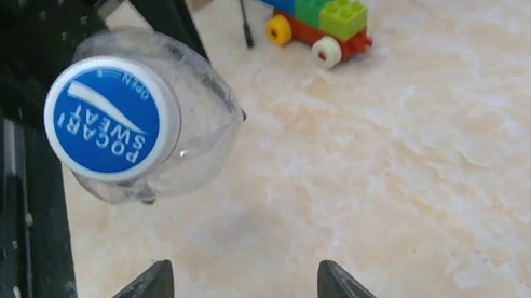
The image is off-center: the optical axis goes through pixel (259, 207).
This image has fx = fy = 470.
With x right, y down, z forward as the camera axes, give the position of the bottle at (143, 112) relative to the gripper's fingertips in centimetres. (-2.3, -4.2, -4.0)
